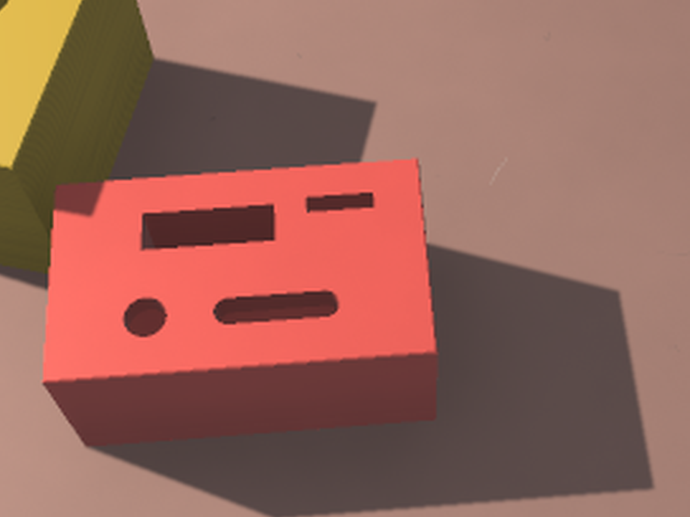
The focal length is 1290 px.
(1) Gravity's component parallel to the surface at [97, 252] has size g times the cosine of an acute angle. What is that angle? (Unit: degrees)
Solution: 90
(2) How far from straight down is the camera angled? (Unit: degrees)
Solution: 28
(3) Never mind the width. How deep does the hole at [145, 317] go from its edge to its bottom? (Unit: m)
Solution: 0.008
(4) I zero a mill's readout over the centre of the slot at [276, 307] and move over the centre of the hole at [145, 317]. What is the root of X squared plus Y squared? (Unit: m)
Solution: 0.037
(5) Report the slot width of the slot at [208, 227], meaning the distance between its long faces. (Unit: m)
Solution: 0.012
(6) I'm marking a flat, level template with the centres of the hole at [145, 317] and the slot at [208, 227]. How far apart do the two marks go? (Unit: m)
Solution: 0.033
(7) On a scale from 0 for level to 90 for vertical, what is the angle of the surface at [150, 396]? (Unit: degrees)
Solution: 90
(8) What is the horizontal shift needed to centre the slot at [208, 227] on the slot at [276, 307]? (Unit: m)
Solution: 0.034
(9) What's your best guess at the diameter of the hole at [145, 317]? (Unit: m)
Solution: 0.012
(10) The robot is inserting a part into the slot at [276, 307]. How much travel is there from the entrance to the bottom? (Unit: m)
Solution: 0.010
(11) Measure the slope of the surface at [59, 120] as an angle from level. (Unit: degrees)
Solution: 90
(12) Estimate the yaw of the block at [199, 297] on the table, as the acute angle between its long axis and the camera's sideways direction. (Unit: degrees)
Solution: 3
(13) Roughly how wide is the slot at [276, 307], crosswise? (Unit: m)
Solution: 0.008
